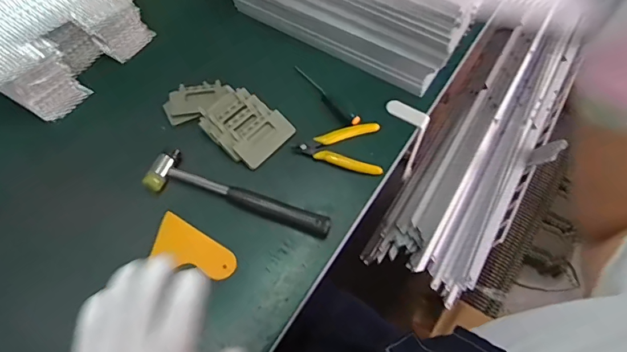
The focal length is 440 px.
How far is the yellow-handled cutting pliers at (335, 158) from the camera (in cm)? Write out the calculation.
Opposite edges: (294, 149), (383, 172)
Real size parallel to the image plane: about 12.5 cm
Apparent size = sqrt((383 - 294)^2 + (172 - 149)^2) = 92 px
Depth = focal length * real size / apparent size = 440 * 12.5 / 92 = 59.8 cm
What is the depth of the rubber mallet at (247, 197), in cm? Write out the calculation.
Opposite edges: (150, 166), (330, 218)
Real size parallel to the image plane: about 23.5 cm
Apparent size = sqrt((330 - 150)^2 + (218 - 166)^2) = 187 px
Depth = focal length * real size / apparent size = 440 * 23.5 / 187 = 55.3 cm
